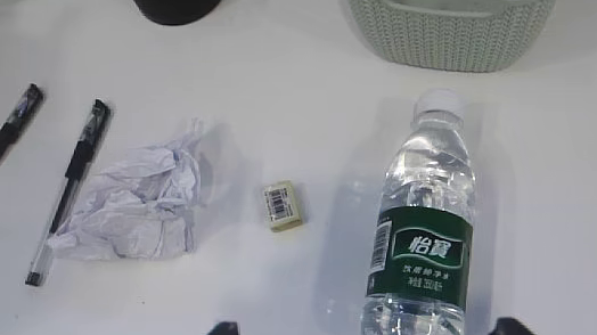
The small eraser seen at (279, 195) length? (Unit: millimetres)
~34 millimetres

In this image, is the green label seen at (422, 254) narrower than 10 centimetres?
yes

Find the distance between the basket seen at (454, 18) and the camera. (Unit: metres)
~0.358 metres

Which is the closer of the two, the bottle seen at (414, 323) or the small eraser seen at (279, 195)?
the bottle

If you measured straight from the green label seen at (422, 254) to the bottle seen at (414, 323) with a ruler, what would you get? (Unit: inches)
~1.5 inches

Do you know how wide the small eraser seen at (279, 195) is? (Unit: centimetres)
~2.1 centimetres

